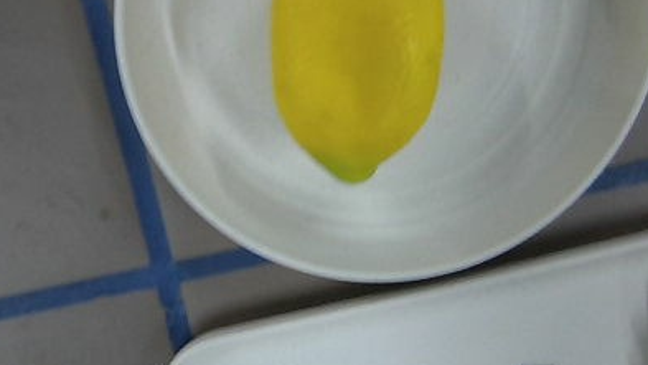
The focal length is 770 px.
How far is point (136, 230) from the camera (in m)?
0.321
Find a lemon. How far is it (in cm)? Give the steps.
Position in the image: (356, 5)
Edge pixels: (272, 42), (442, 42)
Apparent size = 442 - 272 = 170 px
True size ≈ 5.3 cm
Depth = focal length · true size / apparent size = 770 · 5.3 / 170 = 24.0 cm
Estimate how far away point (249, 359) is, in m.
0.330
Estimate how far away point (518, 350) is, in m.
0.326
